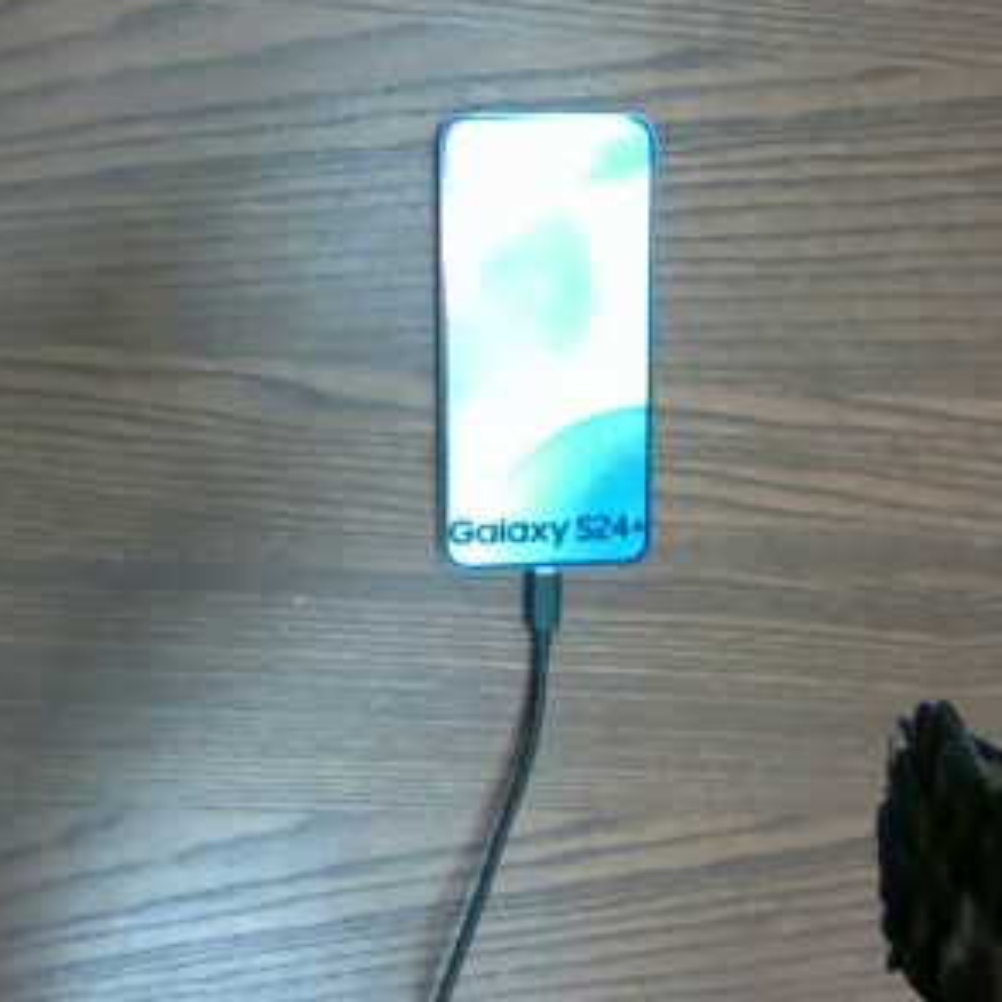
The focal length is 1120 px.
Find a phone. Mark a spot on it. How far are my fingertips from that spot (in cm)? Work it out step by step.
Where the fingertips would meet: pixel (362, 781), depth ~ 9.5 cm
Phone: pixel (543, 173), depth ~ 38.4 cm
Forward = object depth - fingertip depth = 38.4 - 9.5 = 28.9 cm
Right of the fingertips ~ 5.9 cm
Down from the fingertips ~ -10.7 cm
Total distance = sqrt(forward**2 + right**2 + down**2) = sqrt(28.9**2 + 5.9**2 + (-10.7)**2) = 31.4 cm
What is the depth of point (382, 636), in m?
0.40
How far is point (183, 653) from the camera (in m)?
0.39
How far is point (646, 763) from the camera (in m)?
0.42
